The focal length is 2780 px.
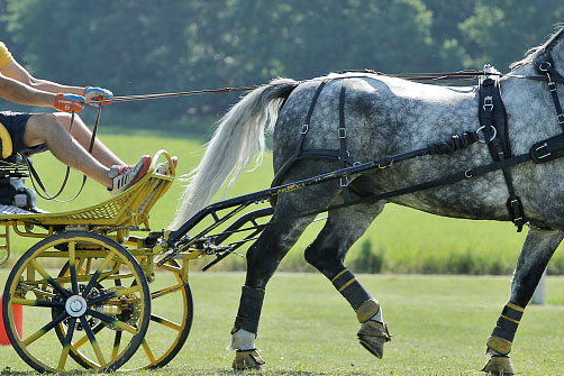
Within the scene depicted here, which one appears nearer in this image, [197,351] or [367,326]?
[367,326]

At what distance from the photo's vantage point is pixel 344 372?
1699 cm

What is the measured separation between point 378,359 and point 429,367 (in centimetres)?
180

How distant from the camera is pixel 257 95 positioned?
18453 mm

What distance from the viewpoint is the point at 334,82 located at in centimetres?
1798

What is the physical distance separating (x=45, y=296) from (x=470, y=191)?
2.70 metres

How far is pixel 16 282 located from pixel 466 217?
9.83ft

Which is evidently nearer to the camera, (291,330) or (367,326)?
(367,326)

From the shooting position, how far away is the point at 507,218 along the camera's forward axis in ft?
57.4

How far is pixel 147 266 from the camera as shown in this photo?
16844 millimetres

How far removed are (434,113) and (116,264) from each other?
91.7 inches

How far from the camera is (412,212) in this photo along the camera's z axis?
254 feet

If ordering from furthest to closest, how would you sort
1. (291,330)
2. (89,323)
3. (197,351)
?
1. (291,330)
2. (197,351)
3. (89,323)

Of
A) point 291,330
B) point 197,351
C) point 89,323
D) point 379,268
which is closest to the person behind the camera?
point 89,323

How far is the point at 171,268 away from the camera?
16641 mm

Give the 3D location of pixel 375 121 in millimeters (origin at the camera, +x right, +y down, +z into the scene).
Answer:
(590, -417, 17468)

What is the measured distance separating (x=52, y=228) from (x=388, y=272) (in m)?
38.1

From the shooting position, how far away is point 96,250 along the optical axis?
16.2 metres

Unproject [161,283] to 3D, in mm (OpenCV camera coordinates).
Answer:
(-1924, 1521, 44283)

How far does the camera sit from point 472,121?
16906 mm

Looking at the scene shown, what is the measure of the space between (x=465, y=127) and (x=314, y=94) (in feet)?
4.50

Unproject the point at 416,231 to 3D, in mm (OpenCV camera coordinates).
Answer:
(3251, 1061, 67314)
